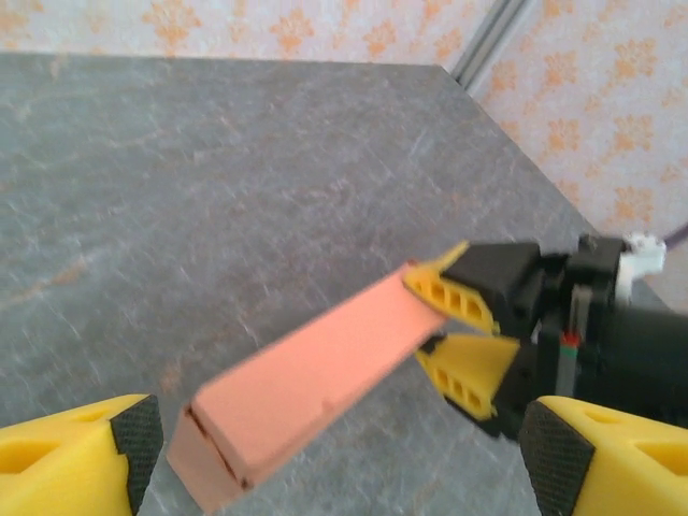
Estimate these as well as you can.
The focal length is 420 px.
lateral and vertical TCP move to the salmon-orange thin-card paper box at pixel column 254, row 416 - Left by 3.5 cm / down by 5.5 cm
